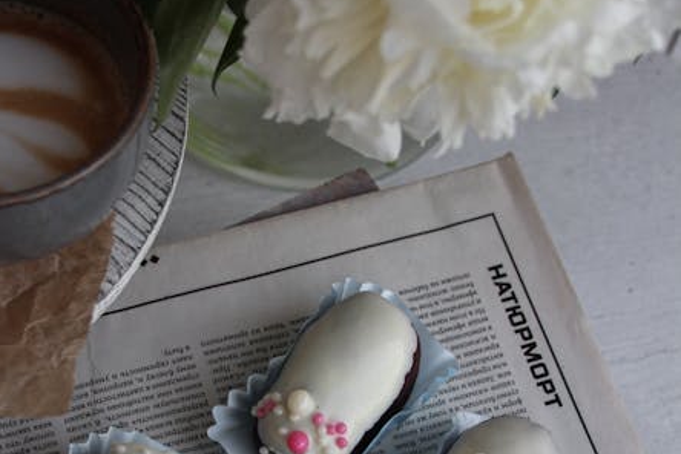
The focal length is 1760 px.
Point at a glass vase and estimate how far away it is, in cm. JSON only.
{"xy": [263, 138], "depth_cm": 66.8}
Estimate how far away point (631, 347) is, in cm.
68.0
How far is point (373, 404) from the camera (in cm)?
60.5
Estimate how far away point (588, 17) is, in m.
0.433
